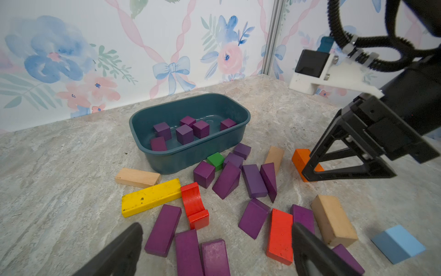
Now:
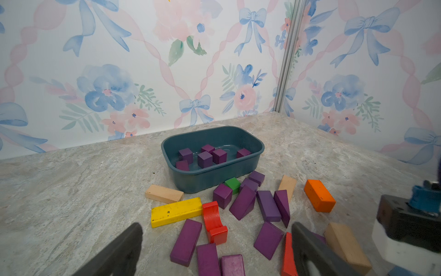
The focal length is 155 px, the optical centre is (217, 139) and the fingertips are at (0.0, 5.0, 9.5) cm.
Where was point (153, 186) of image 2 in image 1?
[124, 170]
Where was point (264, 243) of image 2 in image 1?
[249, 223]
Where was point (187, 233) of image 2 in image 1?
[164, 220]
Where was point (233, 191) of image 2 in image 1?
[216, 168]
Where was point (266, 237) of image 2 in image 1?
[251, 217]
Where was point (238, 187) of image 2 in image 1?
[222, 163]
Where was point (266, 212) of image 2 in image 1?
[251, 189]
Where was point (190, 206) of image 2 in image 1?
[167, 189]
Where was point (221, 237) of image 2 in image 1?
[202, 222]
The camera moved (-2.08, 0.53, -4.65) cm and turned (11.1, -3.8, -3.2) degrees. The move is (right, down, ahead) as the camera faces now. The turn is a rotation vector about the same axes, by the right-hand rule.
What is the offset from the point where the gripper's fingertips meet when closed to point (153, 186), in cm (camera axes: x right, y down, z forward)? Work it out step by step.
In image 1: (124, 170)
Lens distortion: small
With the camera's turn undone = (124, 170) rotated by (-11.1, 3.8, 3.2) degrees = (130, 196)
Shift in x = 130 - 153 = -23 px
Pixels from centre = 130 - 217 = -87 px
Depth = (focal length · move right - pixels from centre · move ahead) / shift = (155 · (-2.08) - (-87) · (-4.65)) / (-23) = (-322.4 - 404.55) / (-23) = -726.95 / (-23) = 31.6 cm
Right of the camera ≈ -13.2 cm
Down from the camera ≈ 8.9 cm
From the fingertips = (right, down, depth) - fingertips = (-13.2, 8.9, 31.6) - (0.0, 5.0, 9.5) = (-13.2, 3.9, 22.1) cm
Between the fingers? no
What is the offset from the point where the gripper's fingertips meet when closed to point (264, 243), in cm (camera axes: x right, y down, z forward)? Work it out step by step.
In image 1: (249, 223)
Lens distortion: small
With the camera's turn undone = (249, 223) rotated by (-11.1, 3.8, 3.2) degrees = (259, 271)
Shift in y = 271 - 243 = 28 px
Pixels from centre = 271 - 139 = 132 px
Depth = (focal length · move down - pixels from centre · move ahead) / shift = (155 · 0.53 - 132 · (-4.65)) / 28 = (82.15 - (-613.8)) / 28 = 695.95 / 28 = 24.9 cm
Right of the camera ≈ 7.5 cm
Down from the camera ≈ 15.7 cm
From the fingertips = (right, down, depth) - fingertips = (7.5, 15.7, 24.9) - (0.0, 5.0, 9.5) = (7.5, 10.7, 15.4) cm
Between the fingers? no
